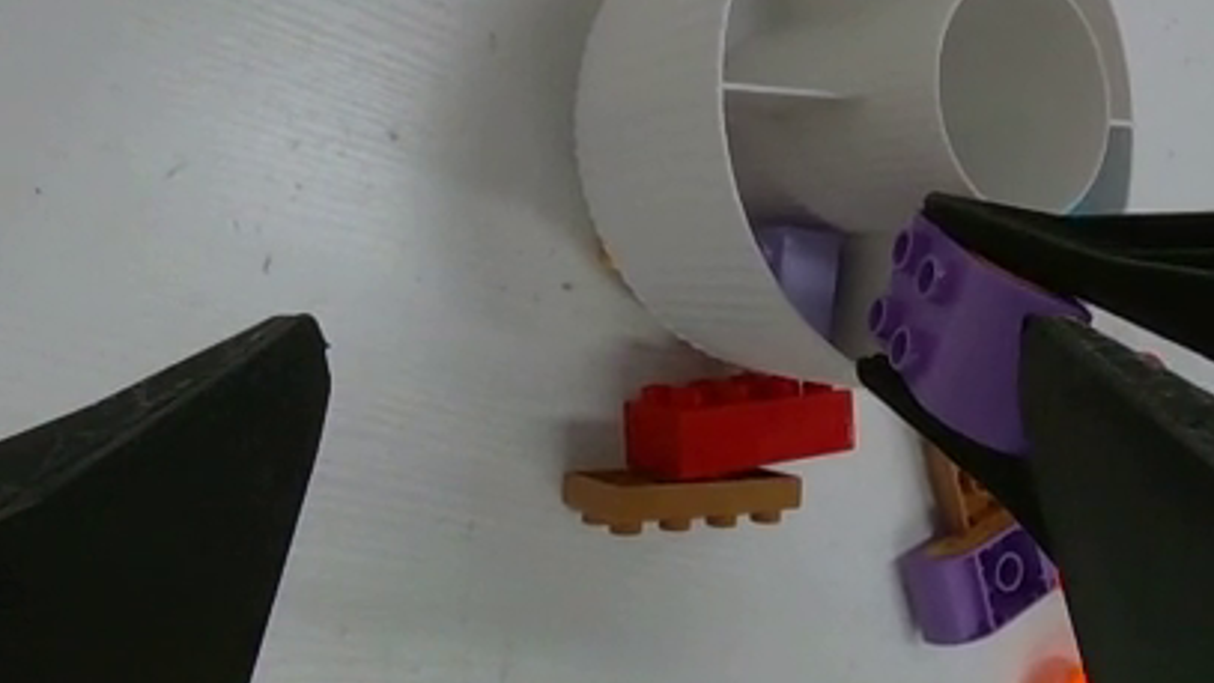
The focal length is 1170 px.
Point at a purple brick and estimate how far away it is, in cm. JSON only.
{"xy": [950, 317], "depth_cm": 23.4}
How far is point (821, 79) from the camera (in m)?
0.290
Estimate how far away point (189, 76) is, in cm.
28.5
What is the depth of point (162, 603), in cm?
10.8
